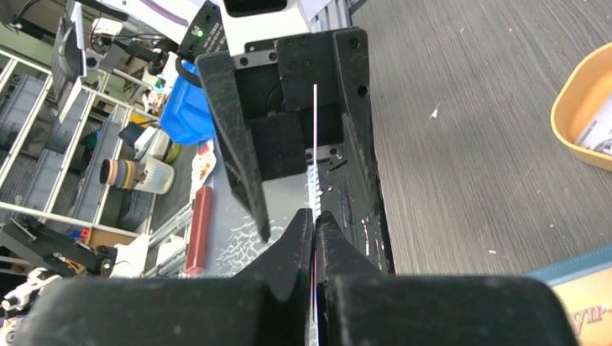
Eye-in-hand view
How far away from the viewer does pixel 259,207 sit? 21.5 centimeters
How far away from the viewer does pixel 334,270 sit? 8.1 centimeters
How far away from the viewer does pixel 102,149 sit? 385.1 centimeters
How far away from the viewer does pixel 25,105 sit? 346.0 centimeters
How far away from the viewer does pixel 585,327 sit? 26.3 centimeters
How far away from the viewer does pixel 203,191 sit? 87.1 centimeters
